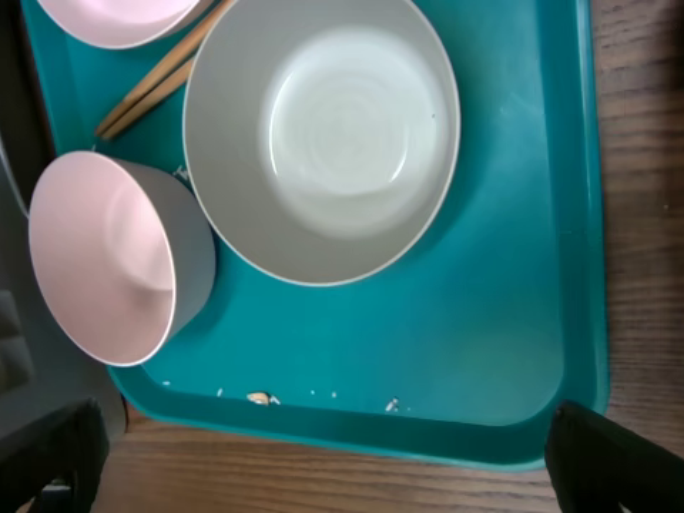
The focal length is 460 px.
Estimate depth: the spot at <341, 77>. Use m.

Around 0.210 m.

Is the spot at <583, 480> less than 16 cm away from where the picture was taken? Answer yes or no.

yes

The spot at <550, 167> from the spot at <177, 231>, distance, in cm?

Close to 17.1 cm.

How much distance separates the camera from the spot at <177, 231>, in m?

About 0.227 m.

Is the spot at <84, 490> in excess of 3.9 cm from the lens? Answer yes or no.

yes

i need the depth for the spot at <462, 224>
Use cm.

It's 20.7 cm away.

